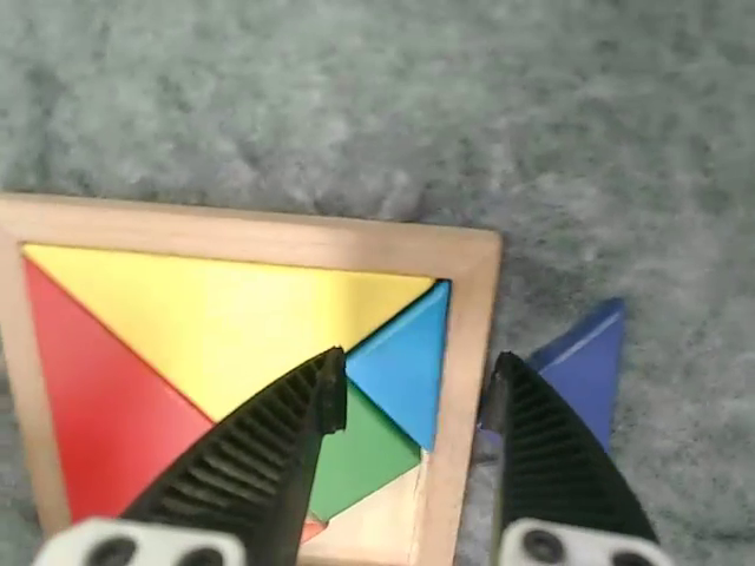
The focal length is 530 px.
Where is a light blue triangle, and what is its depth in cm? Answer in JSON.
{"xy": [407, 360], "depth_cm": 13.2}
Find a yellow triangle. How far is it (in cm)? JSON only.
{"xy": [225, 320], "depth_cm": 13.3}
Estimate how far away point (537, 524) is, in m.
0.08
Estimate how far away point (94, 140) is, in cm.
13.1
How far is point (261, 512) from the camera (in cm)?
8.1
